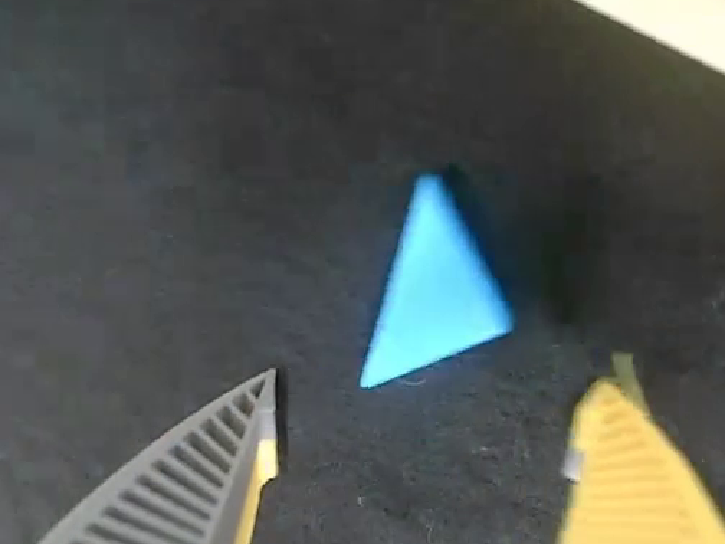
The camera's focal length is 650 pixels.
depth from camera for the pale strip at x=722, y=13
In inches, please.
4.4 in.
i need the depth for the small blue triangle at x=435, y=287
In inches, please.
5.3 in.
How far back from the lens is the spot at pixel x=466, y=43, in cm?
12.4 cm.
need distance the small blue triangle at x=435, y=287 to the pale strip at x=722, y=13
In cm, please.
6.7 cm.
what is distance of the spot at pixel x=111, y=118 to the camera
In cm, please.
14.3 cm.
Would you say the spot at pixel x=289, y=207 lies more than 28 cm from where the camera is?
No.
